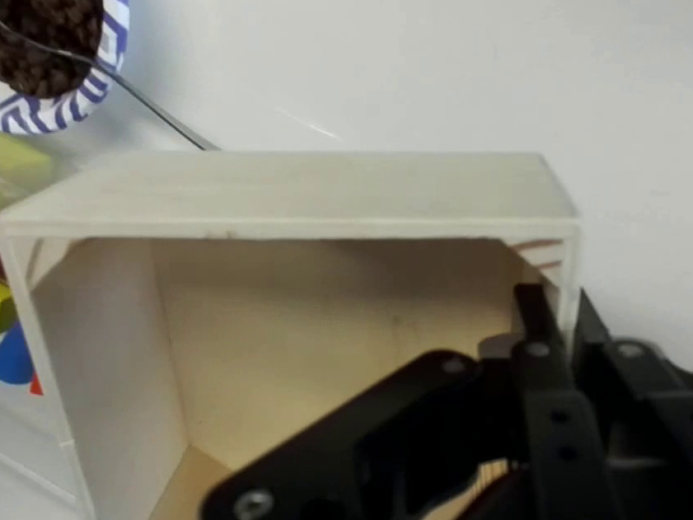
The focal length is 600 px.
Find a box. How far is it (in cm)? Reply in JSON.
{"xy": [236, 281], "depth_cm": 20.6}
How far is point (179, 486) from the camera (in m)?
0.215
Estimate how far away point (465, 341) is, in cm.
21.3
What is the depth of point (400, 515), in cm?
10.7
